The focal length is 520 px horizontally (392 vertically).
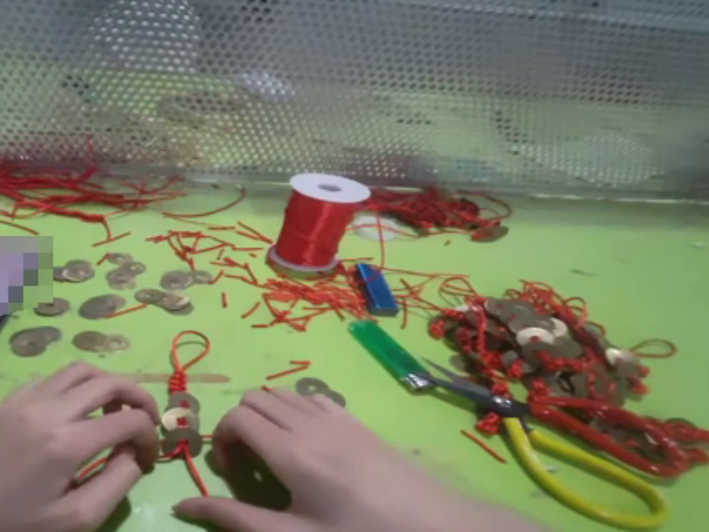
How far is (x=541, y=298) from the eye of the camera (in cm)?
51.7

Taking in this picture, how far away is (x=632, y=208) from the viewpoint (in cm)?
87.6

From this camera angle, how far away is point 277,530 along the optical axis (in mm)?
227

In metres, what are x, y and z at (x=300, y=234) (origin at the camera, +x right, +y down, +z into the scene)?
(-0.049, -0.037, 0.472)

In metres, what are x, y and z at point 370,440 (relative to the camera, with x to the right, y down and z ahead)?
(0.008, 0.114, 0.262)

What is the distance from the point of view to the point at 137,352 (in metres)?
0.334

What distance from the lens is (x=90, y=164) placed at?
0.556m

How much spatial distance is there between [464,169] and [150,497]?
2.444ft

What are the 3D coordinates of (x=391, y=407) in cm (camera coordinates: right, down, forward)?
(2.3, 12.4, 35.9)

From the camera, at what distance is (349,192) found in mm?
472

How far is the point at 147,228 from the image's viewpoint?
19.32 inches

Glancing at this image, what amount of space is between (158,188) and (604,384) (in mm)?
478

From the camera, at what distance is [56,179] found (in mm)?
533

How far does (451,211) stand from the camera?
679 millimetres

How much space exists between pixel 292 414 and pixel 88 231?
1.069 ft
